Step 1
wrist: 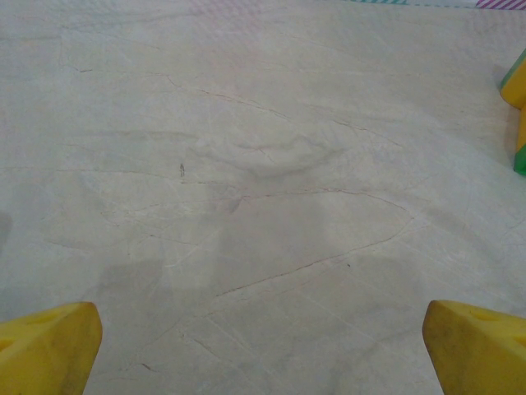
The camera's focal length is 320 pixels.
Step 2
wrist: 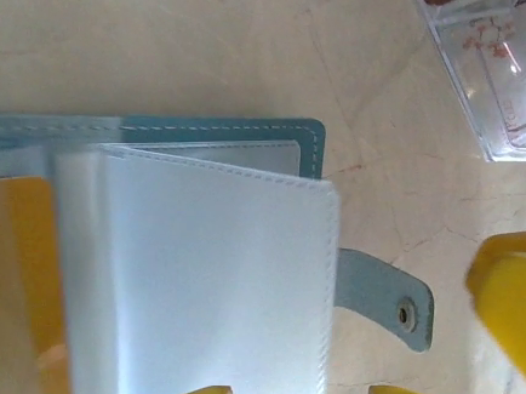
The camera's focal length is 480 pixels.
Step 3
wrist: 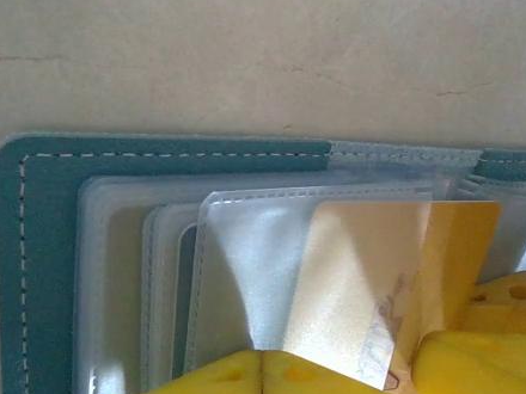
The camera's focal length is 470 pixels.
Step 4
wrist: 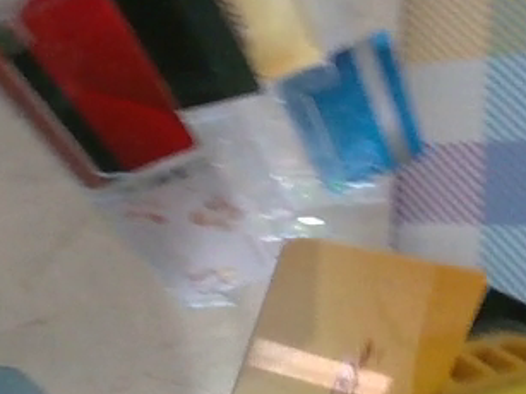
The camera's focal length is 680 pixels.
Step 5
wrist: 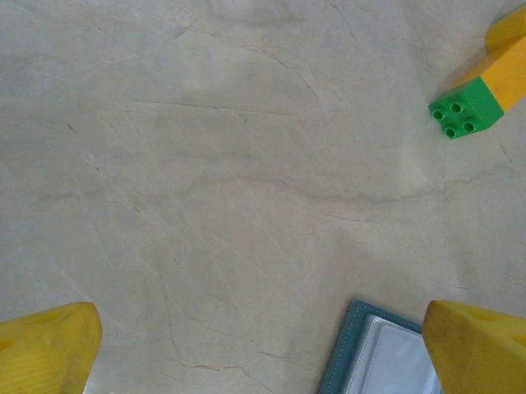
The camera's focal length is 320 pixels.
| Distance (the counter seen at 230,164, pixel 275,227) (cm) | 4.9 |
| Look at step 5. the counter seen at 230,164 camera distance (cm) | 20.5 |
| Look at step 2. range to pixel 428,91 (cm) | 19.3 |
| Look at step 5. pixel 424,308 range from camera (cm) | 23.1 |
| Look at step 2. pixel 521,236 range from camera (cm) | 11.8 |
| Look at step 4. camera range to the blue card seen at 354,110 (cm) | 33.9 |
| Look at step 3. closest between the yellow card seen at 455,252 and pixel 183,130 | pixel 183,130 |
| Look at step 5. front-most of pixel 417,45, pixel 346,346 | pixel 346,346 |
